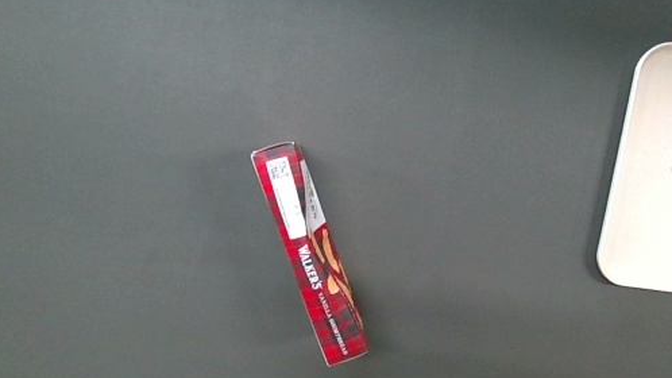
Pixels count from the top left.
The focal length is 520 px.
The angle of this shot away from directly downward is 4°.
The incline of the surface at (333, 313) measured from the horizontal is 12°.
